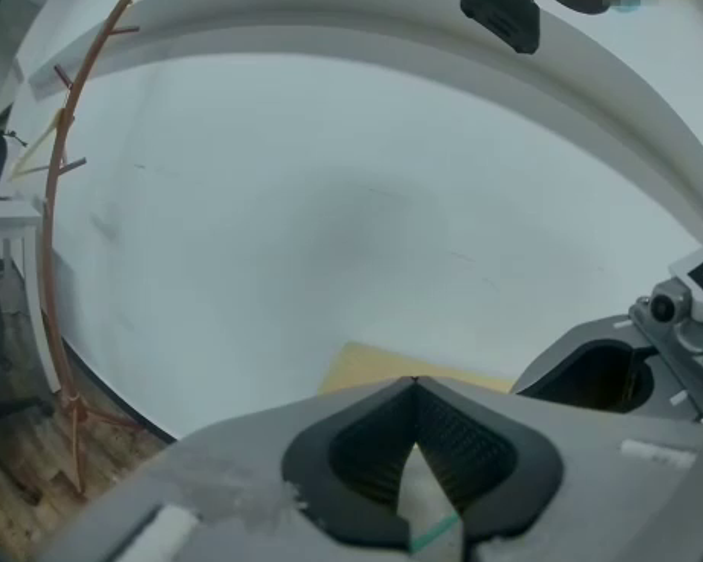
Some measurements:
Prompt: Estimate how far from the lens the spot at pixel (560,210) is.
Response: 36cm.

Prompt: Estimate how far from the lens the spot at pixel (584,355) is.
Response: 11cm.

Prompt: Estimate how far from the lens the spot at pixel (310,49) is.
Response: 39cm.

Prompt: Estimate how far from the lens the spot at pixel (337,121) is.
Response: 41cm.

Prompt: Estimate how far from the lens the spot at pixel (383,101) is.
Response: 38cm.

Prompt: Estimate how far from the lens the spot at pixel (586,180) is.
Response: 32cm.

